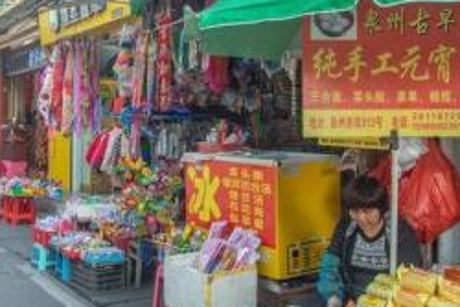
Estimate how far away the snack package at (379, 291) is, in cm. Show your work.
Edges: (367, 286), (392, 293)
Actual size ≈ 14.6 cm
Size in pixels = sqrt((392 - 367)^2 + (293 - 286)^2) = 26 px
Focal length ≈ 660 px
Distance from the camera = focal length * actual size / size in pixels = 660 * 14.6 / 26 = 370.6 cm
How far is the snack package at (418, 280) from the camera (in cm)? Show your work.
Edges: (396, 275), (437, 285)
Actual size ≈ 22.5 cm
Size in pixels = sqrt((437 - 396)^2 + (285 - 275)^2) = 42 px
Distance from the camera = focal length * actual size / size in pixels = 660 * 22.5 / 42 = 353.6 cm
